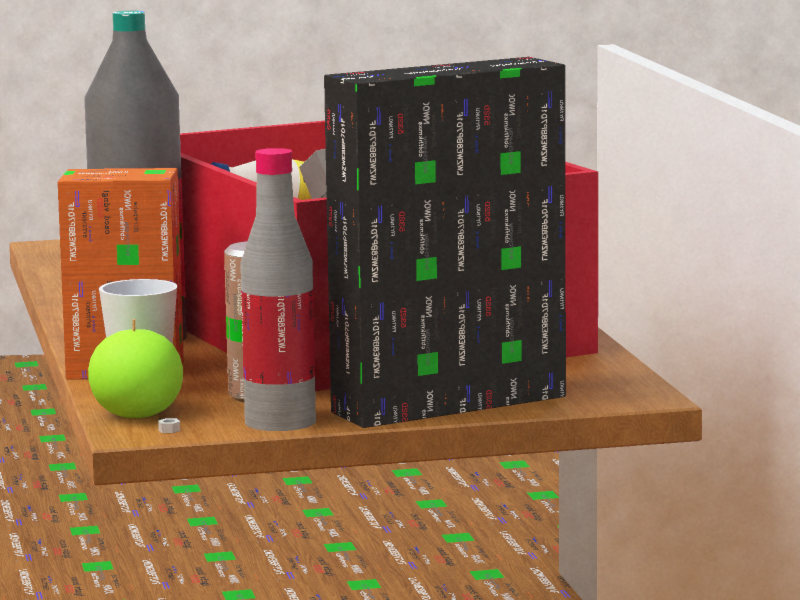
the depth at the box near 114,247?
8.1 ft
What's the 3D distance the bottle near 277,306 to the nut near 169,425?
0.4 ft
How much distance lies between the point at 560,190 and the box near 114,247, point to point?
1.3 ft
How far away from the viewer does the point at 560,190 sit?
7.8 ft
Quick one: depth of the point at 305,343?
7.6 ft
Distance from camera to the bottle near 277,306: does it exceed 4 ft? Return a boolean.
true
